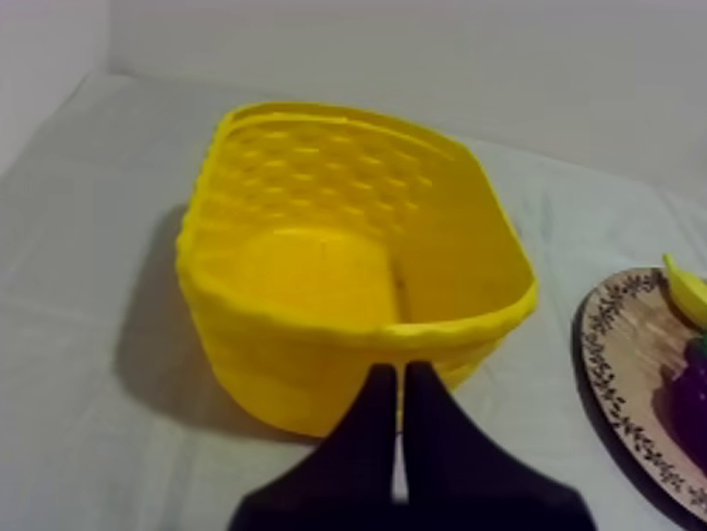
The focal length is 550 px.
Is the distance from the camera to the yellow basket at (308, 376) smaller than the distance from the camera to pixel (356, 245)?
Yes
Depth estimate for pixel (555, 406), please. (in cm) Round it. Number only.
37
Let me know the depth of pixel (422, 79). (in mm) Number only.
659
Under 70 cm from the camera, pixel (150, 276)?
Yes
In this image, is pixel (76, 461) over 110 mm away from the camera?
Yes
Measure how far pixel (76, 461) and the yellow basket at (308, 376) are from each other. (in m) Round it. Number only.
0.15
